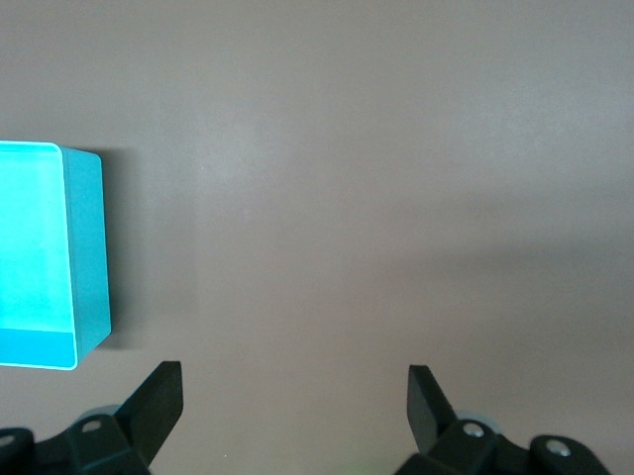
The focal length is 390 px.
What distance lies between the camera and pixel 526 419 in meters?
0.623

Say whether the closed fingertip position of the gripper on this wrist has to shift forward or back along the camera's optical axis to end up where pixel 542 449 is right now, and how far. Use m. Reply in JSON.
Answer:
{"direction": "back", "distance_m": 0.068}

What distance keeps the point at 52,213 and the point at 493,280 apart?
27.98 inches

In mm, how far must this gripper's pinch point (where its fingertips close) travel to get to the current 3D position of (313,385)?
505

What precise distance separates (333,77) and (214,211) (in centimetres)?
26.9

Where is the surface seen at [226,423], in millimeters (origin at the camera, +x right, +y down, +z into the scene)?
(-162, 314, 660)

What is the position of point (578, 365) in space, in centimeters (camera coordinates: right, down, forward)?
(40.8, 19.6, 60.2)

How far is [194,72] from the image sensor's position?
56.8 centimetres

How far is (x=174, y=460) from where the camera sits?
68.0cm

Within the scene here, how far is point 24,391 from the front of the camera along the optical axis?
0.676m

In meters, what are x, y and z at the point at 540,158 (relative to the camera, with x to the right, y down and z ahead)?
(0.322, -0.121, 0.557)

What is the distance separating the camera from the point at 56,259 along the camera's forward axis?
24.83 inches

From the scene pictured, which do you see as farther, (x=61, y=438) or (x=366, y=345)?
(x=366, y=345)

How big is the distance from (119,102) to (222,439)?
0.582 metres

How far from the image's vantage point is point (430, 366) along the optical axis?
618 millimetres

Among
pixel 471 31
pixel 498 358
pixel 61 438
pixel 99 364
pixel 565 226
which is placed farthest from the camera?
pixel 99 364

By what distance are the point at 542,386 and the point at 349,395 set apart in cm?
31.1

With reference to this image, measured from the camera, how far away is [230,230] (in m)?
0.604

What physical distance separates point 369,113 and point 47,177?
0.520 m

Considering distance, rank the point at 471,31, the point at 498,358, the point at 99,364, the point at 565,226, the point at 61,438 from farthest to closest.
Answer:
1. the point at 99,364
2. the point at 498,358
3. the point at 565,226
4. the point at 471,31
5. the point at 61,438

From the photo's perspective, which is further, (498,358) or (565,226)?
(498,358)

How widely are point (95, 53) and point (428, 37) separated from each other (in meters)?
0.493

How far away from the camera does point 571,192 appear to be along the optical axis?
56.1 cm

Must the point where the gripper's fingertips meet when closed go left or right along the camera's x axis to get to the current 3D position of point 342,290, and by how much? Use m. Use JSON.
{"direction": "right", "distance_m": 0.045}

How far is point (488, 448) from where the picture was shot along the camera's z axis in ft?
0.322

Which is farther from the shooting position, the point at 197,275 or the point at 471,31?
the point at 197,275

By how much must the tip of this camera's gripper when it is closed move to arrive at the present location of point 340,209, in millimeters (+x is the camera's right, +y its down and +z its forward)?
(41, -112, 423)
